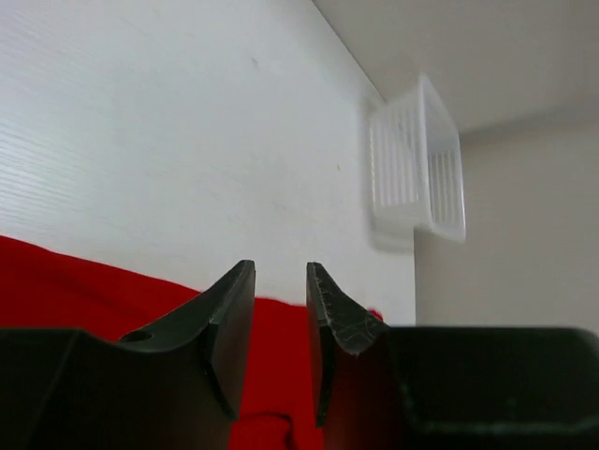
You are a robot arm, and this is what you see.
In this image, which is closer: the spot at pixel column 494, row 316 or the basket @ column 416, row 169?
the basket @ column 416, row 169
Please report the distance between the lens and the spot at pixel column 419, row 124. (in mm)
about 583mm
Where along the depth axis is the spot at pixel column 266, row 116, counting from the camera? (in mm)
about 406mm
Please report the distance between the lens and the spot at pixel column 299, row 206. (in mm)
about 445mm
Figure out whether the spot at pixel column 487, row 81 or the spot at pixel column 296, row 146 is nearer the camera.
the spot at pixel column 296, row 146
From this vantage point, how far off is the spot at pixel column 373, row 182? (in mm)
about 648mm
Please determine how far apart the basket @ column 416, row 169 and the spot at pixel column 266, row 116 are. (in mm)
about 286mm
